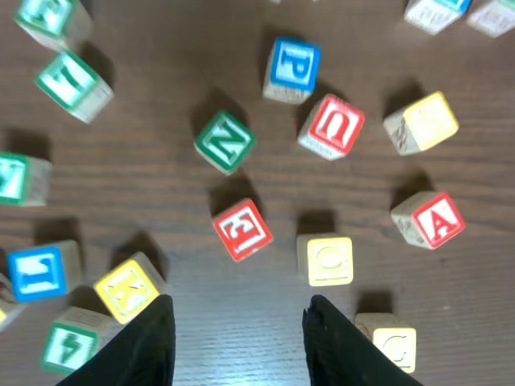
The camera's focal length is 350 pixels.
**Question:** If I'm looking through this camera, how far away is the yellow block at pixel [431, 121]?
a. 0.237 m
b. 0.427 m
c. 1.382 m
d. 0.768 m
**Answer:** a

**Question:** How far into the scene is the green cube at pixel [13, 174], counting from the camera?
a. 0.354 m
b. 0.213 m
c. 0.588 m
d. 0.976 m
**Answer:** b

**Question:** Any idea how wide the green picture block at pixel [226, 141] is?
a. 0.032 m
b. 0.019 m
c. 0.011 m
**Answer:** a

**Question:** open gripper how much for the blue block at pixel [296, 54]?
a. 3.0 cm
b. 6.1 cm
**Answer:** a

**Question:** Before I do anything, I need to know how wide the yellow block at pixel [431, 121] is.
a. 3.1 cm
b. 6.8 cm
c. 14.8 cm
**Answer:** a

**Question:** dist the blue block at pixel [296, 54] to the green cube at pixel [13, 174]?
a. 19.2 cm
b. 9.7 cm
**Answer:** a

